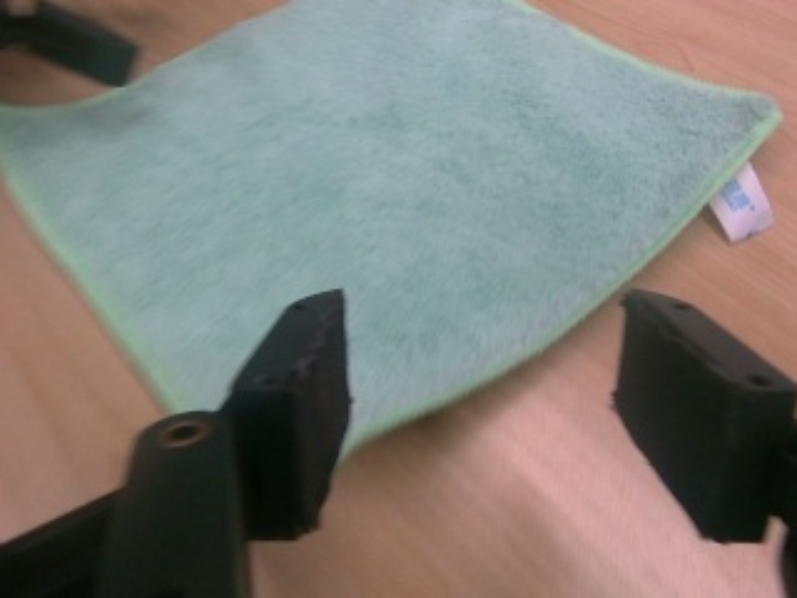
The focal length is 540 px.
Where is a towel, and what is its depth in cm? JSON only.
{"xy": [347, 188], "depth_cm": 22.8}
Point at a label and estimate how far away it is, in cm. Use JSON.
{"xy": [743, 203], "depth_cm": 21.0}
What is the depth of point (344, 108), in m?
0.253
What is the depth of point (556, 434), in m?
0.171
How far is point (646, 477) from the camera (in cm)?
16.3
